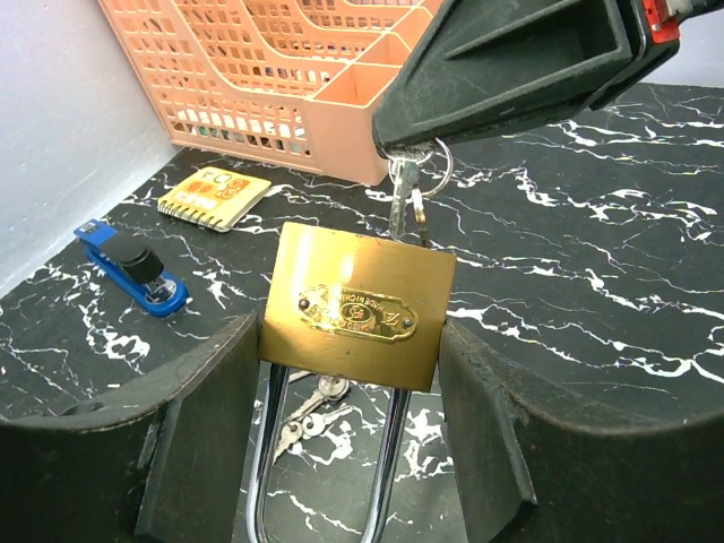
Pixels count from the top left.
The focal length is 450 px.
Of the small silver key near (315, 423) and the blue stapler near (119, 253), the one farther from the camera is the blue stapler.
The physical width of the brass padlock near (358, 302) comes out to 55 mm.
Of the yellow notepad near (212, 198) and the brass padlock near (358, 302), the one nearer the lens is the brass padlock.
